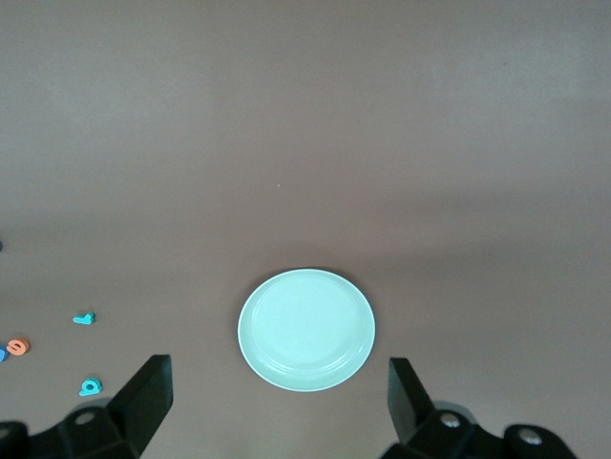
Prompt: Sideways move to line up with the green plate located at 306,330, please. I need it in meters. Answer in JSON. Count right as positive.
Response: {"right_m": 0.013}

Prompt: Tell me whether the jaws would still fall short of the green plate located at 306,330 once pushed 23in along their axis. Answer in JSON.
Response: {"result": false}

